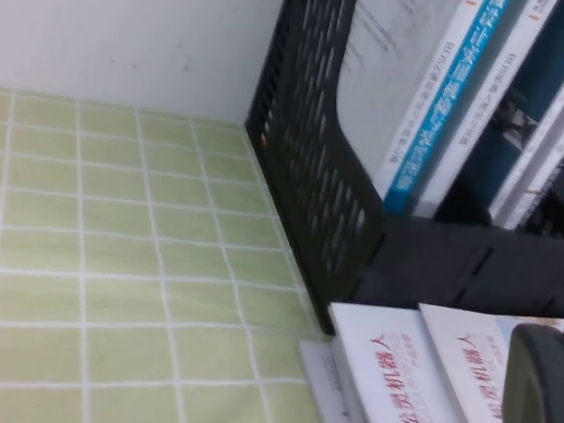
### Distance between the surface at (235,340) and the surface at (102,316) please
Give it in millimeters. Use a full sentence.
A string stretched from the surface at (235,340) to the surface at (102,316) would measure 82 mm.

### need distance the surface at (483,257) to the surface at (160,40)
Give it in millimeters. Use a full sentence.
A string stretched from the surface at (483,257) to the surface at (160,40) would measure 331 mm.

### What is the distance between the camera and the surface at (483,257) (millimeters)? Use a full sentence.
In this image, the depth of the surface at (483,257) is roughly 434 mm.

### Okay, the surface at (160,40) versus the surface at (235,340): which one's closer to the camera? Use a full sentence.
Of the surface at (160,40) and the surface at (235,340), the one in front from the camera's view is the surface at (235,340).

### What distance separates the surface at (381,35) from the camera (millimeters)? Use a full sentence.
The range from the camera to the surface at (381,35) is 421 mm.

